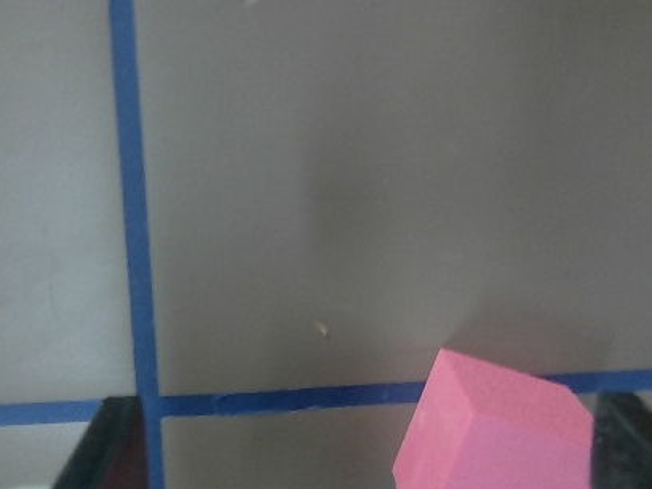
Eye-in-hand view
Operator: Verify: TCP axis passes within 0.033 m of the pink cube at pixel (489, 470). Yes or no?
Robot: No.
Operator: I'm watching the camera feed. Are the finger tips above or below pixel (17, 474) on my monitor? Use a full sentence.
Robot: The finger tips appear above pixel (17, 474) in the frame.
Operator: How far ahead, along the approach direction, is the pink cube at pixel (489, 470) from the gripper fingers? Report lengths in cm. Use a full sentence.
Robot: For the fingertips to be even with the pink cube at pixel (489, 470), the arm must advance 9.3 cm.
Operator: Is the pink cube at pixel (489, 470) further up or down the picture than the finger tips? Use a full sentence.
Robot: In the picture, the pink cube at pixel (489, 470) appears further down.
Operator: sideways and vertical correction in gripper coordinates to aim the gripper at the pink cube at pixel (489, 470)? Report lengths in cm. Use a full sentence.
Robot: The in-plane displacement from the gripper axis to the pink cube at pixel (489, 470) amounts to 4.8 cm right and 6.7 cm down.
